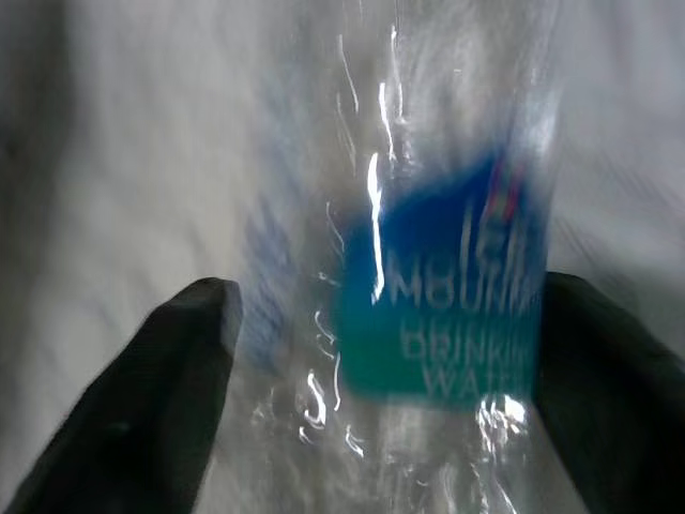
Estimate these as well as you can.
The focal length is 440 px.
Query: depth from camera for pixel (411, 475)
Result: 10.3 cm
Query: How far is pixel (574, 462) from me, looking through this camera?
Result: 7.6 cm
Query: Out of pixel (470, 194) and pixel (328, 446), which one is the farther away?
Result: pixel (328, 446)
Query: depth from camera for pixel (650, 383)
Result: 6.1 cm
